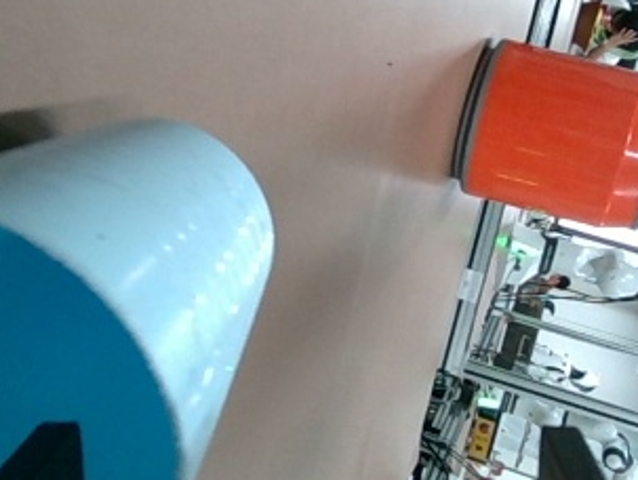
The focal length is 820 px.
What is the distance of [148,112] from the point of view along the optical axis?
0.796 feet

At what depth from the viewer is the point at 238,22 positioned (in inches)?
11.04

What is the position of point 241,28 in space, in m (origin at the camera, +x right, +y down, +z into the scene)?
(-0.027, -0.074, 0.283)

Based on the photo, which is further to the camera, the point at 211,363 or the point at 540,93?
the point at 540,93

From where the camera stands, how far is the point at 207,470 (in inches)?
15.38

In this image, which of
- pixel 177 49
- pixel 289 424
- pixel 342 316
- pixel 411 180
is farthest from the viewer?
pixel 411 180

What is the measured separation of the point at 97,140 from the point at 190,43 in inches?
3.51

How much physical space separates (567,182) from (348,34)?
49.6 cm

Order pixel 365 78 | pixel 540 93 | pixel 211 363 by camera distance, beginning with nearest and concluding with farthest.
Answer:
pixel 211 363 → pixel 365 78 → pixel 540 93

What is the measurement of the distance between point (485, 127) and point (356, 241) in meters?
0.36

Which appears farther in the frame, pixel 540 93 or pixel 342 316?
pixel 540 93

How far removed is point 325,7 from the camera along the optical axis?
35.8cm

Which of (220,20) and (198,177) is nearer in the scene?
(198,177)

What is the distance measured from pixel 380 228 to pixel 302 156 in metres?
0.24

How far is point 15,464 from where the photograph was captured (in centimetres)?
13.9

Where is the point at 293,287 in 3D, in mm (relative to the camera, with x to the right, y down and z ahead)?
(-13, 24, 438)

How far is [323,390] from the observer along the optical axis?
1.901 feet

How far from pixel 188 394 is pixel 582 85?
75.4 cm

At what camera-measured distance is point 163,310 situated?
0.14 m

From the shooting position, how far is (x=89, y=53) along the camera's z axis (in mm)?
206

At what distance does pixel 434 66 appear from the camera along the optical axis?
0.64 m

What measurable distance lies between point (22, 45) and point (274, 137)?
0.17 metres

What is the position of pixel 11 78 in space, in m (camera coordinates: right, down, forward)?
(-0.068, -0.036, 0.181)
